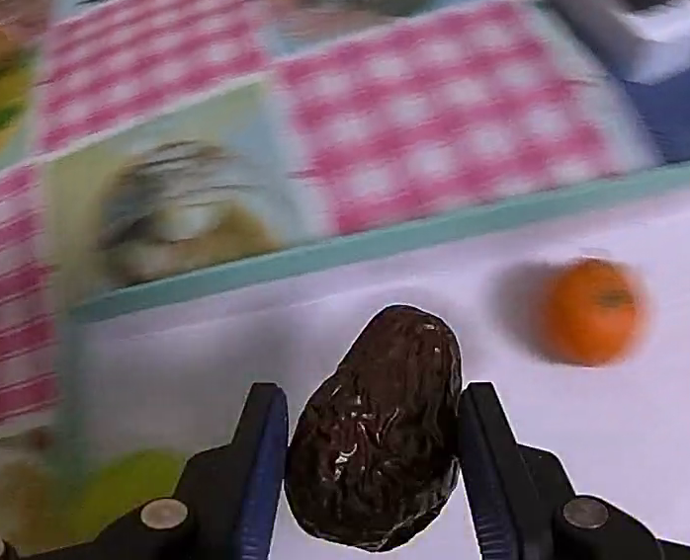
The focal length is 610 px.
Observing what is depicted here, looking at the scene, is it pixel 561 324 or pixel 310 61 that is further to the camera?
pixel 310 61

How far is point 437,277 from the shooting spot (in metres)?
0.213

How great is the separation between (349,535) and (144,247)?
160mm

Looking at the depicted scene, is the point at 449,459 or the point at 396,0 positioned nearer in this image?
the point at 449,459

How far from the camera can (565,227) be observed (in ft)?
0.665

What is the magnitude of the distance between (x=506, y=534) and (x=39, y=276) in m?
0.224

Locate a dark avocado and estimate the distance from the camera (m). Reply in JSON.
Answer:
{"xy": [377, 441], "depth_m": 0.112}

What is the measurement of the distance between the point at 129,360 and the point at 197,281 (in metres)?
0.046

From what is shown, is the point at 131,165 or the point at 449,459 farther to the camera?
the point at 131,165

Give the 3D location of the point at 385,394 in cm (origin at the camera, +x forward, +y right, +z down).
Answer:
(11.6, 0.8, 2.2)

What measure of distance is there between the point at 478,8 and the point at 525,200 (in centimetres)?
12.3

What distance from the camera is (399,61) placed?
0.825ft

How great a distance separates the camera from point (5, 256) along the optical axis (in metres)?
0.242

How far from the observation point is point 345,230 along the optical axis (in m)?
0.227

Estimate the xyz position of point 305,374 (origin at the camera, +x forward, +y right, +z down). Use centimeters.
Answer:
(20.5, -1.3, 3.2)

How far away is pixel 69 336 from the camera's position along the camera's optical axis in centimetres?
19.8

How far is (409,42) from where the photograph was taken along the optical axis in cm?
25.5

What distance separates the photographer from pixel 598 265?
176 millimetres
